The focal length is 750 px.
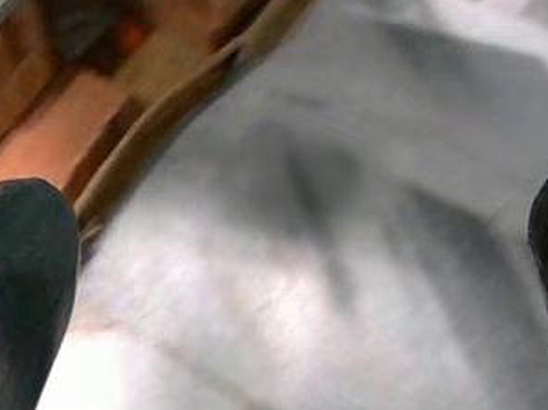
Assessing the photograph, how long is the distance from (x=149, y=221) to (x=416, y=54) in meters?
0.412

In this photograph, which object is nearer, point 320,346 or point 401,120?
point 320,346

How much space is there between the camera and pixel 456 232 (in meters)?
0.866

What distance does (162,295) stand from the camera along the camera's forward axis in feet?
2.677

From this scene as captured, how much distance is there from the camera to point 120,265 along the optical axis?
2.726 ft

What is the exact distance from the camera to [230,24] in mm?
925

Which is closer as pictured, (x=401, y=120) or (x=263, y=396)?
(x=263, y=396)

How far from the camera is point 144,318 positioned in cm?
80.2

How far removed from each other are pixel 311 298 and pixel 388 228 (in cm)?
12.5

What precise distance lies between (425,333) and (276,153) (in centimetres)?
27.2

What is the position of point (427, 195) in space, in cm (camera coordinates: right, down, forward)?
(18.0, -1.1, 88.7)

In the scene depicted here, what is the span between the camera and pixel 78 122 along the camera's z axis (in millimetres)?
838

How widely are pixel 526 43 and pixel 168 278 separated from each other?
0.568 meters

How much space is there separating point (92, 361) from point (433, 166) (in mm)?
451

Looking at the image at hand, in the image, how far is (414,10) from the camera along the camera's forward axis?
3.351 ft

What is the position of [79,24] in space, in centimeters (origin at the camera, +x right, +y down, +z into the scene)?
(-25.1, -23.3, 96.3)

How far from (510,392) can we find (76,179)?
1.676 ft

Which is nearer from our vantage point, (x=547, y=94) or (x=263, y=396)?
(x=263, y=396)

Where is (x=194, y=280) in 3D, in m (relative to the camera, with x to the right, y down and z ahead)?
(-0.088, 0.083, 0.826)

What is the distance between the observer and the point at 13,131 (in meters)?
0.828

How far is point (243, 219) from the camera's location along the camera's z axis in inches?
33.94
